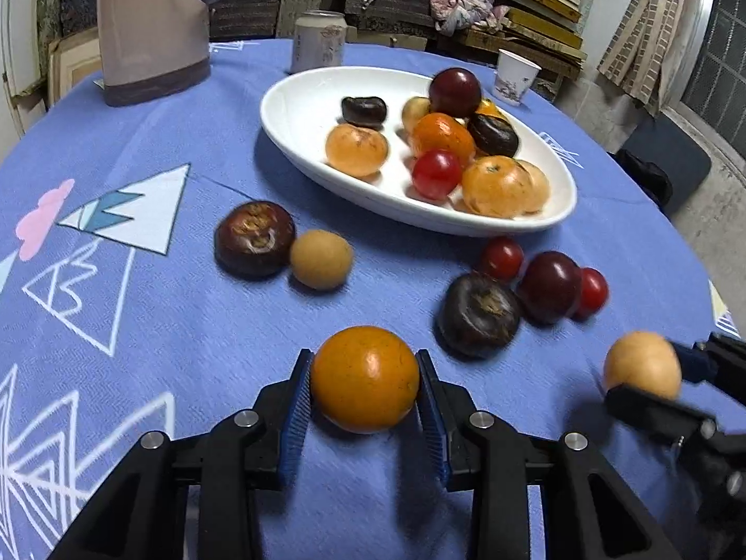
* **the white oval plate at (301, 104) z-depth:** 24.3 centimetres.
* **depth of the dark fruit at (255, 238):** 14.2 centimetres.
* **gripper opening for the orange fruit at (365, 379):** 3.6 centimetres.
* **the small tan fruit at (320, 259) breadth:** 2.9 centimetres.
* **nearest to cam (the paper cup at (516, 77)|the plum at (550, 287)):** The plum.
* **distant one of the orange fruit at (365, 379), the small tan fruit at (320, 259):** The small tan fruit.
